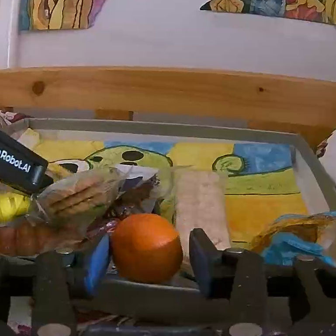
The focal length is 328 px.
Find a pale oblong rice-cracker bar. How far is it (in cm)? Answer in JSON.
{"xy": [199, 203], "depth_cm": 22.1}
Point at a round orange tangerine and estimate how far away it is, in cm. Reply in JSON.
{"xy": [147, 247], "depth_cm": 13.0}
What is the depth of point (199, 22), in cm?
41.9
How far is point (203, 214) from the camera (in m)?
0.207
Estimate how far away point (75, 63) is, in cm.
46.8
